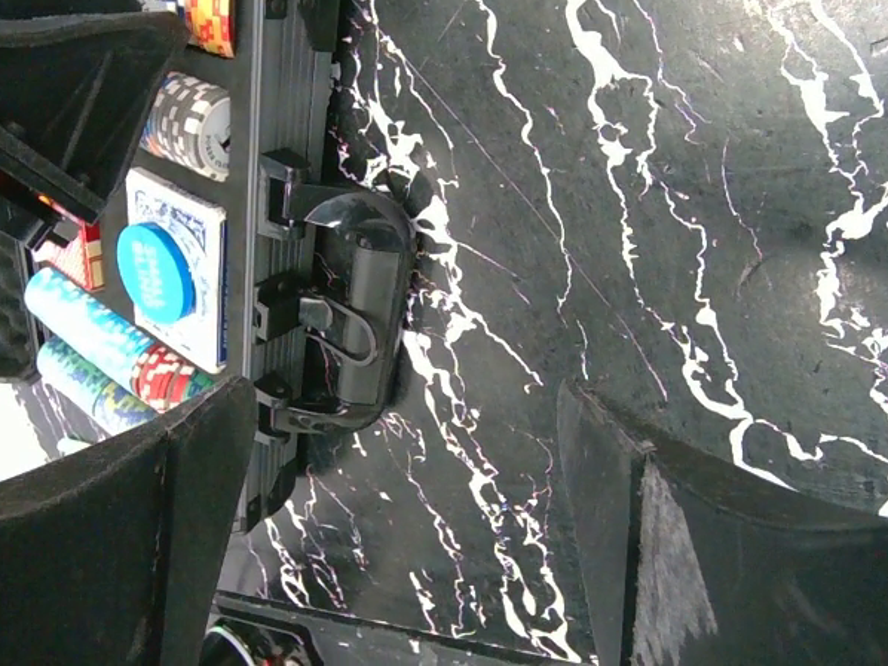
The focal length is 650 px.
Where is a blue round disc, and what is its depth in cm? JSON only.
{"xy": [159, 272], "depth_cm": 29.8}
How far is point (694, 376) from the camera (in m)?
0.246
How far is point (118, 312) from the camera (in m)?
0.379
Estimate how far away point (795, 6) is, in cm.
19.0
